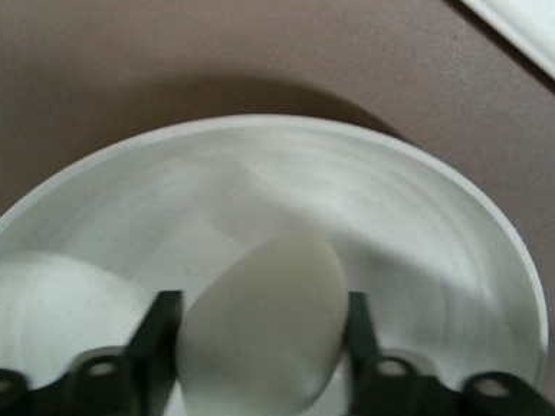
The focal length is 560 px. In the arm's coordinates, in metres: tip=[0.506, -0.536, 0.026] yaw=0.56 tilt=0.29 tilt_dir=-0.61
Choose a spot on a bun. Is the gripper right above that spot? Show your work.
Bun: at (262, 350)
Going straight down, the gripper lands at: (259, 343)
Offset right in the picture ≈ -0.001 m
Offset up in the picture ≈ 0.018 m
Picture right, in the arm's axes = (cos(yaw), sin(yaw)) = (cos(0.56), sin(0.56)) = (0.847, 0.531)
Picture up, in the arm's axes = (-sin(yaw), cos(yaw)) = (-0.531, 0.847)
Move = offset right × picture right + offset up × picture up = -0.001 × (0.847, 0.531) + 0.018 × (-0.531, 0.847) = (-0.010, 0.015) m
Goal = tip + move = (0.506, -0.536) + (-0.010, 0.015) = (0.496, -0.521) m
Distance to move = √((-0.010)² + 0.015²) = 0.018 m
Lined up (within 0.02 m)? 0.018 < 0.02, so yes
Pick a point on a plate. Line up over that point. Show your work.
Plate: at (434, 213)
Going straight down, the gripper lands at: (259, 343)
Offset right in the picture ≈ 0.057 m
Offset up in the picture ≈ 0.030 m
Picture right, in the arm's axes = (cos(yaw), sin(yaw)) = (cos(0.56), sin(0.56)) = (0.847, 0.531)
Picture up, in the arm's axes = (-sin(yaw), cos(yaw)) = (-0.531, 0.847)
Move = offset right × picture right + offset up × picture up = 0.057 × (0.847, 0.531) + 0.030 × (-0.531, 0.847) = (0.032, 0.056) m
Goal = tip + move = (0.506, -0.536) + (0.032, 0.056) = (0.538, -0.480) m
Distance to move = √(0.032² + 0.056²) = 0.064 m
Lined up already (within 0.02 m)? 0.064 ≥ 0.02, so no
